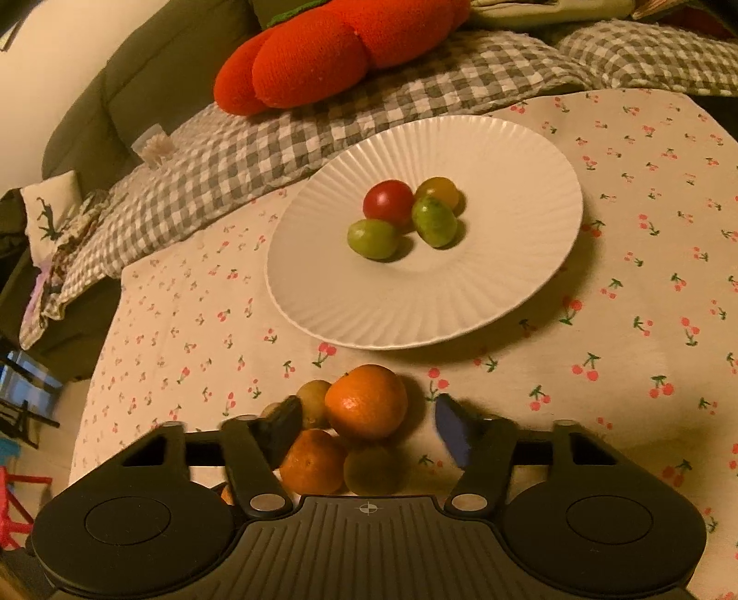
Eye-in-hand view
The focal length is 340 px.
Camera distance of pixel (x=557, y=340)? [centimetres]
16.2

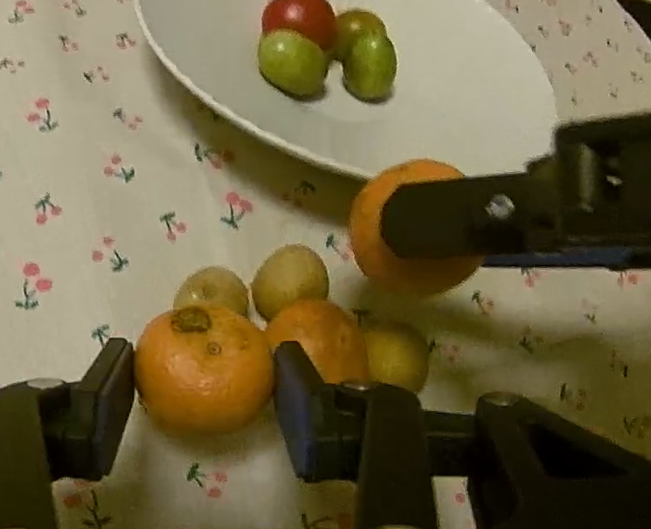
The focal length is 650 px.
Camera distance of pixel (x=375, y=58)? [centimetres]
30.2

